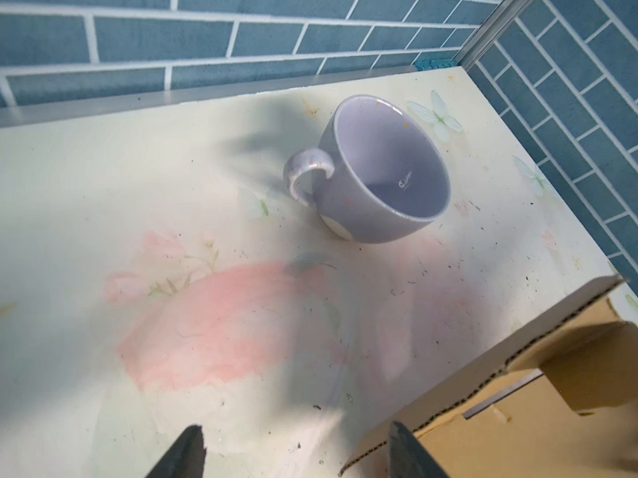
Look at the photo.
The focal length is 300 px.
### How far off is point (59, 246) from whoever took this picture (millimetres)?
176 millimetres.

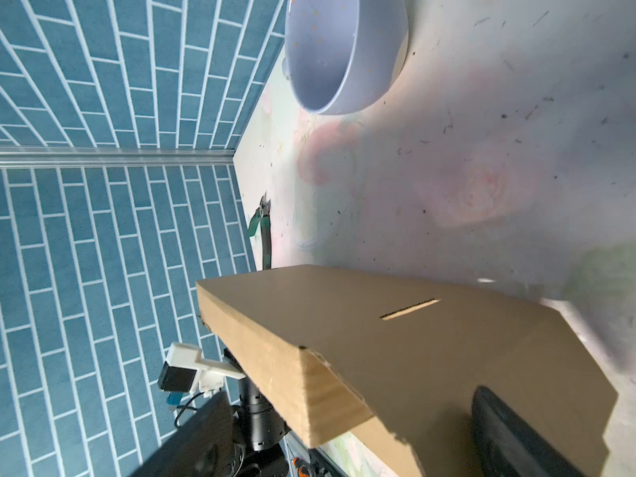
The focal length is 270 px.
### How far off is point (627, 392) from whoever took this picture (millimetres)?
141 millimetres.

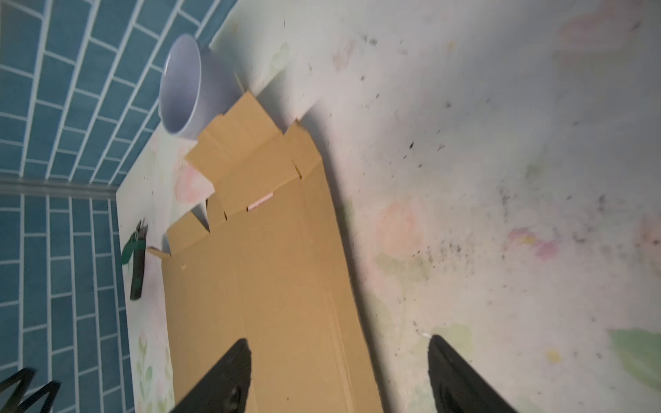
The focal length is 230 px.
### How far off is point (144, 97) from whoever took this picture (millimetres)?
525 millimetres.

